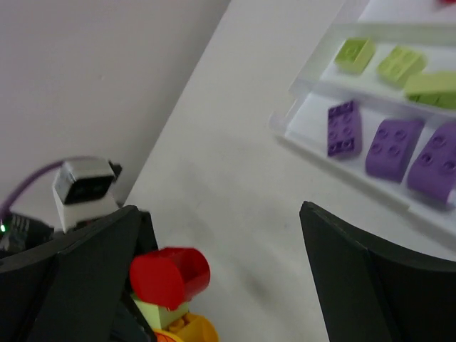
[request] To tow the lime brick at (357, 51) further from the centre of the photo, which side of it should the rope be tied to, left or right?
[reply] Right
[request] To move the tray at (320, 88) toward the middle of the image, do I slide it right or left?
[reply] Left
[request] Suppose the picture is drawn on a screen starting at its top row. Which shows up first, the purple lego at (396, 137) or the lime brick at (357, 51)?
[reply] The lime brick
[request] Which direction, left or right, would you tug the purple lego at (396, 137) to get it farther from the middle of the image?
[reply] Right
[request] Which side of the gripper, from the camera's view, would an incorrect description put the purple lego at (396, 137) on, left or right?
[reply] Left
